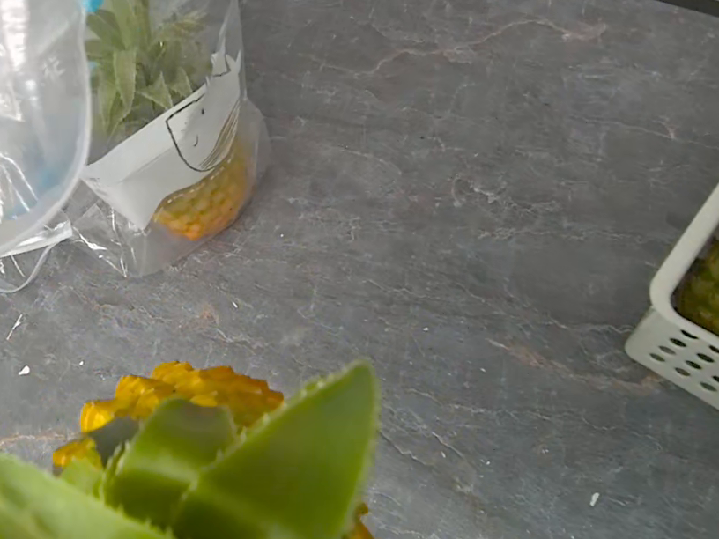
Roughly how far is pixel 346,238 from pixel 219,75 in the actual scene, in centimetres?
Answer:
about 18.5 cm
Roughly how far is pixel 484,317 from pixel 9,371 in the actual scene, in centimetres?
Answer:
about 40.0 cm
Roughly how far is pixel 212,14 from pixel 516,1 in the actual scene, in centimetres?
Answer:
about 34.4 cm
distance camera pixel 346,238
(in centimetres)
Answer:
about 52.3 cm
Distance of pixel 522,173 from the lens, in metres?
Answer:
about 0.548 m
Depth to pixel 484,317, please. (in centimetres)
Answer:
about 49.7 cm
